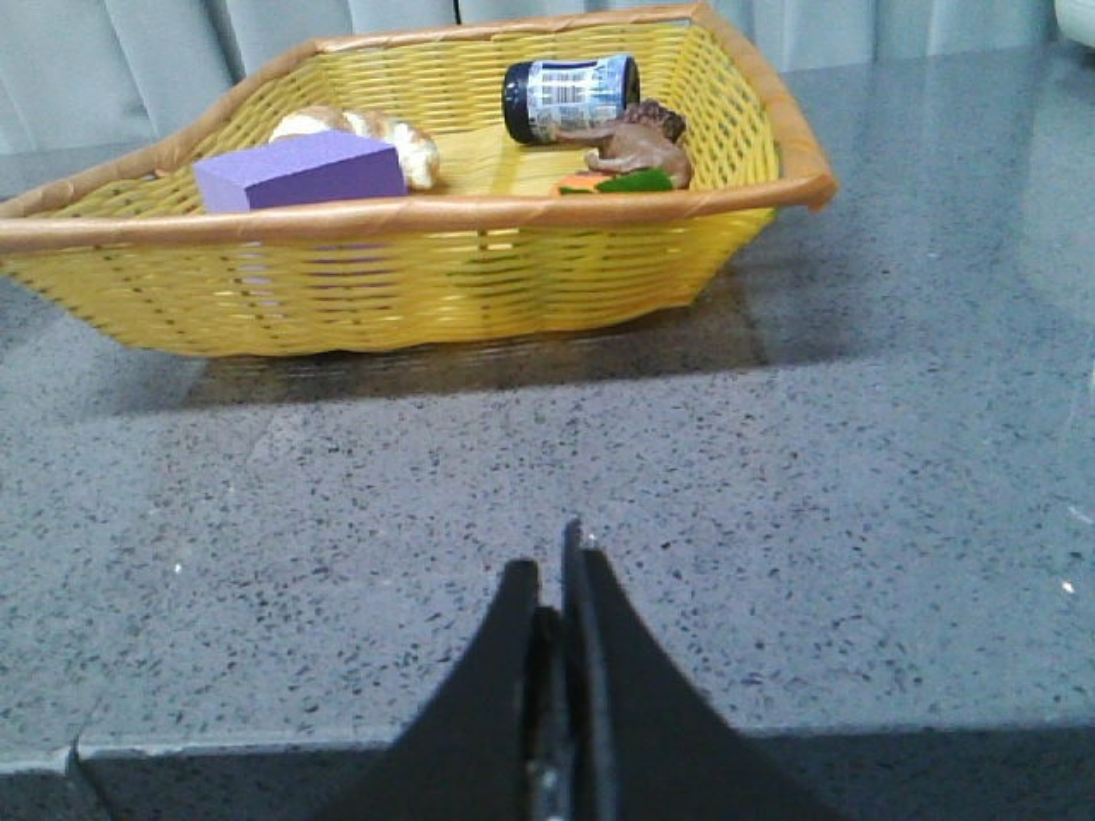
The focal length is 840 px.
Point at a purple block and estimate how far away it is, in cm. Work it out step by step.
Pixel: (325, 166)
Opposite edges: (196, 180), (397, 159)
Size in pixels = √((397 - 196)² + (180 - 159)²) = 202 px
True size ≈ 7.6 cm
Distance = focal length × true size / size in pixels = 840 × 7.6 / 202 = 31.6 cm
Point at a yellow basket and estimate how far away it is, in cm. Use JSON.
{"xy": [485, 257], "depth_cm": 26.9}
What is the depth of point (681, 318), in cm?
33.5
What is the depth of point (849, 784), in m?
0.178
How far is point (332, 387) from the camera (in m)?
0.317
